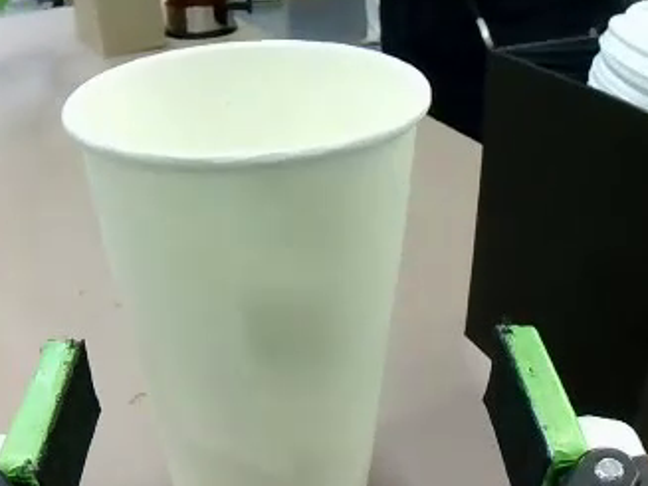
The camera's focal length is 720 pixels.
At what distance from the camera does the dark drink at (199, 10) appear, in cm?

87.9cm from the camera.

Tell me how far into the scene the cup at (252, 252) sits, measured from the camera. Report lengths in cm.

Depth: 14.7cm.

how much further is the spot at (62, 179) than the spot at (205, 211) from the cam
Report lengths in cm.

Close to 37.2cm.

